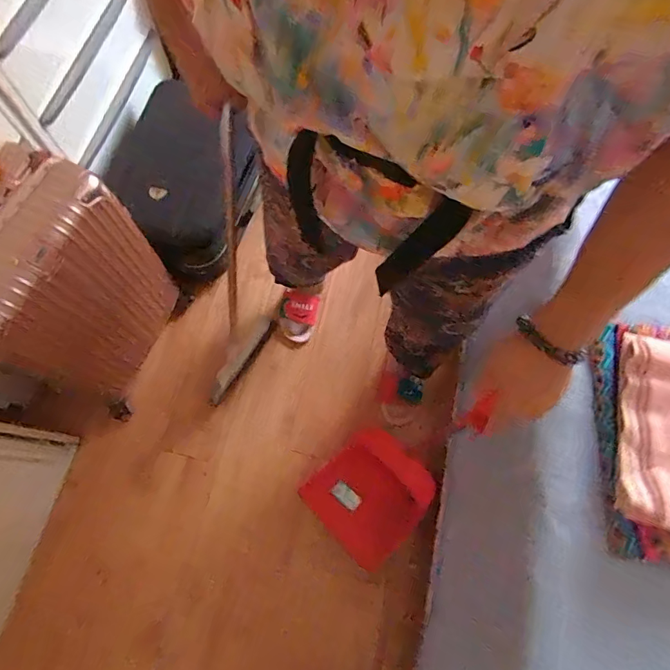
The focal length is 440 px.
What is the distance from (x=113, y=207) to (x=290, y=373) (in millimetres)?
654

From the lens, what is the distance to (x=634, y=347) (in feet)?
2.42

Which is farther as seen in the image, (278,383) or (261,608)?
(278,383)

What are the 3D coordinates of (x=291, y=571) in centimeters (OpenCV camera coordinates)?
(-11.7, 59.8, 113.7)

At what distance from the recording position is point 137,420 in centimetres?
121.9

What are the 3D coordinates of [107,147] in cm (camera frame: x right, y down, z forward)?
(-65.0, -53.3, 120.6)

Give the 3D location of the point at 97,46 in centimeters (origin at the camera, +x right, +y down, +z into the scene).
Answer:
(-61.0, -73.9, 107.9)

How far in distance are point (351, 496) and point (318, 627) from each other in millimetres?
310

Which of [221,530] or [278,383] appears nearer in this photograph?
[221,530]

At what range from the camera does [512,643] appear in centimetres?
78.4

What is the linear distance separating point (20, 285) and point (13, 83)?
1.624 ft

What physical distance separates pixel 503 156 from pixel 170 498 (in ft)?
3.83

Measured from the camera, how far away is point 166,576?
3.553 feet

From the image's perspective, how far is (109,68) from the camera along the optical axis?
114.2 centimetres

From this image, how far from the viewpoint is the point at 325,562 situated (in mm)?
1151

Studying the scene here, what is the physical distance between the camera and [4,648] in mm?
1019

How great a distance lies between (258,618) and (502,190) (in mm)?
1151

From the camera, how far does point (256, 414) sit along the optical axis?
1.25 meters

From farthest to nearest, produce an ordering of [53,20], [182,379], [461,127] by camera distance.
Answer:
[182,379], [53,20], [461,127]

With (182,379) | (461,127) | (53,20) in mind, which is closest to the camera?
(461,127)

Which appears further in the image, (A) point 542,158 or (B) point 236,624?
(B) point 236,624

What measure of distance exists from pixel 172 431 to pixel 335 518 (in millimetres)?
502

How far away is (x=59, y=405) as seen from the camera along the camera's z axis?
4.047ft
